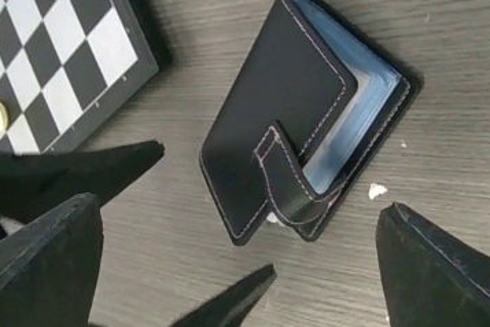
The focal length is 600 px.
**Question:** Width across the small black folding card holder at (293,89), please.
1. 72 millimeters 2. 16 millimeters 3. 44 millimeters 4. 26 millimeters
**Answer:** 1. 72 millimeters

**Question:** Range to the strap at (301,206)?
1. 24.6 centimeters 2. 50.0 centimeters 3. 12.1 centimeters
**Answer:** 1. 24.6 centimeters

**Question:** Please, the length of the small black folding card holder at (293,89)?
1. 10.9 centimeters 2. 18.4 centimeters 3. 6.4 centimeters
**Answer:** 1. 10.9 centimeters

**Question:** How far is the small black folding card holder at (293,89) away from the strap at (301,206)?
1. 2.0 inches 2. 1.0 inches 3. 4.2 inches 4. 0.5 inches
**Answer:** 1. 2.0 inches

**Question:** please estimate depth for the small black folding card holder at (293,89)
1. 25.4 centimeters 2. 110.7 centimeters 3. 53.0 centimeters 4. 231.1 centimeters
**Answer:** 1. 25.4 centimeters

